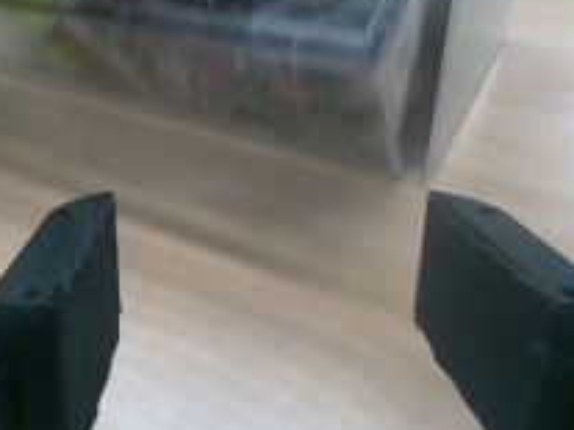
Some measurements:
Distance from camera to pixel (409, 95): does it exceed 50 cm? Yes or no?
No

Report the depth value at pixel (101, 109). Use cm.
Pixel (101, 109) sits about 30.4 cm away.

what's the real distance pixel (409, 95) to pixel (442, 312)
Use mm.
138 mm or so.

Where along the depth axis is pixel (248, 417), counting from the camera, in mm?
About 181 mm from the camera.

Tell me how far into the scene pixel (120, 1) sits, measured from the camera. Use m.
Looks like 0.247 m.

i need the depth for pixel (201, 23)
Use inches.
Its depth is about 9.0 in.

